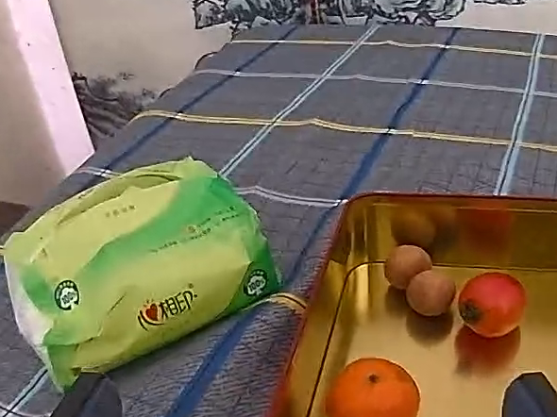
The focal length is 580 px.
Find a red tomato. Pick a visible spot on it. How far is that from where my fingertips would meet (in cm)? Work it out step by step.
Where the fingertips would meet: pixel (310, 376), depth ≈ 13.1 cm
Red tomato: pixel (491, 306), depth ≈ 26.2 cm
Forward = object depth − fingertip depth = 26.2 − 13.1 = 13.1 cm
Right of the fingertips ≈ 8.4 cm
Down from the fingertips ≈ 0.3 cm
Total distance = √(forward² + right² + down²) = √(13.1² + 8.4² + 0.3²) = 15.6 cm
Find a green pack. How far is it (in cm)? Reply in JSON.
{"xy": [160, 250], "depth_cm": 28.2}
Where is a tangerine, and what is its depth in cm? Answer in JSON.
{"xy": [370, 399], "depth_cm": 22.2}
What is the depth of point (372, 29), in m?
0.70
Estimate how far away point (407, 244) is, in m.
0.32
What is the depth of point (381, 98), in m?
0.52
